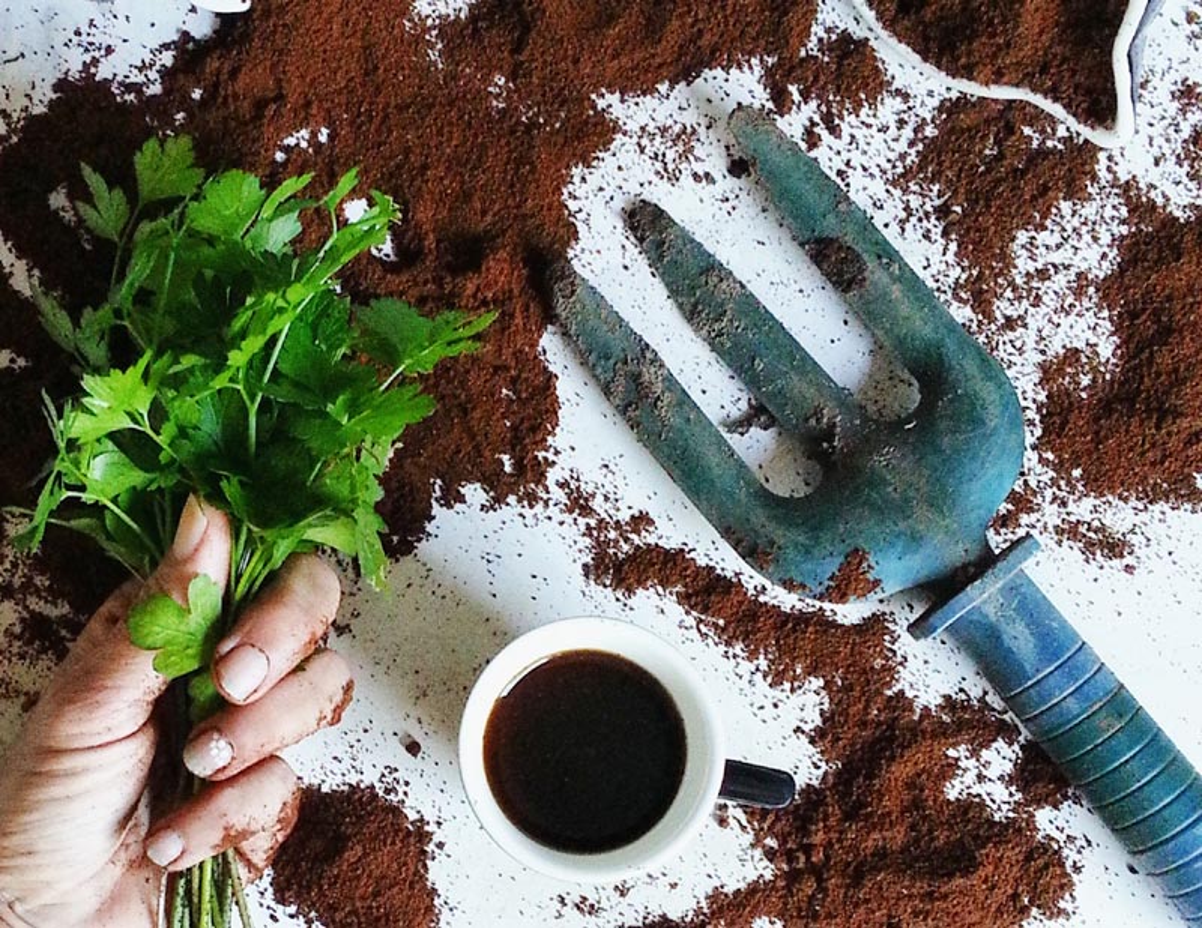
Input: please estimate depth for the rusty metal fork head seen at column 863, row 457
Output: 0.494 m
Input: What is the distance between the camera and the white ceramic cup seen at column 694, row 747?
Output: 0.478 m
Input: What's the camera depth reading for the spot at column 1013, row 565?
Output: 0.485 m
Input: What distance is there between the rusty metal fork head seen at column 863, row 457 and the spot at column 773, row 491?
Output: 0.026 m
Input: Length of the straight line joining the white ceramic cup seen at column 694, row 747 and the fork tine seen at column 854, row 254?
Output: 0.130 m
